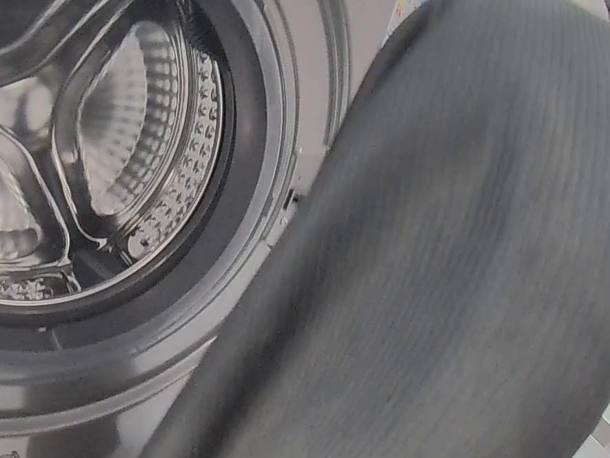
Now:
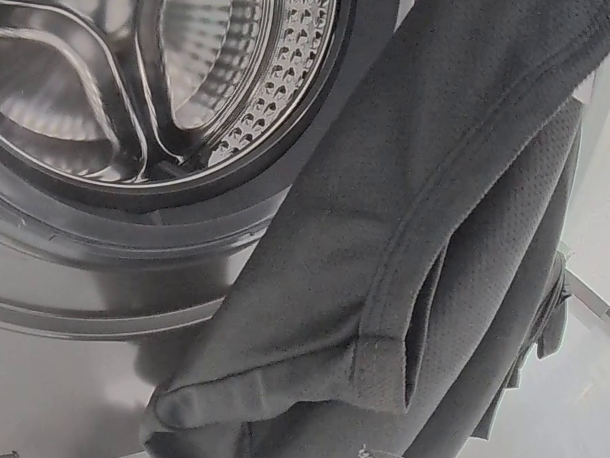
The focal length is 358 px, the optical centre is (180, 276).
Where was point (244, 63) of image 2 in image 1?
[158, 155]
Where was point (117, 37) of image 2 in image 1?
[39, 136]
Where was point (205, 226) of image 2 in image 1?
[98, 346]
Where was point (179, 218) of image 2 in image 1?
[77, 337]
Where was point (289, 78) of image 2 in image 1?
[196, 172]
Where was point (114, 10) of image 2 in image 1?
[35, 111]
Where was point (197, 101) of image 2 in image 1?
[113, 192]
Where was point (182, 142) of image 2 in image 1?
[101, 226]
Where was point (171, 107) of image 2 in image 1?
[90, 197]
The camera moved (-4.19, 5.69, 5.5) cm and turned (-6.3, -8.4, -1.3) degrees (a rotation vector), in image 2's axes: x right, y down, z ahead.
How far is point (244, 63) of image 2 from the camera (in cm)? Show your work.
Match in image 1: (158, 155)
Lens distortion: too large to triangulate
Estimated depth ≈ 46.2 cm
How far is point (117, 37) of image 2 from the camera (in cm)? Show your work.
Match in image 1: (39, 136)
Lens distortion: too large to triangulate
Estimated depth ≈ 37.1 cm
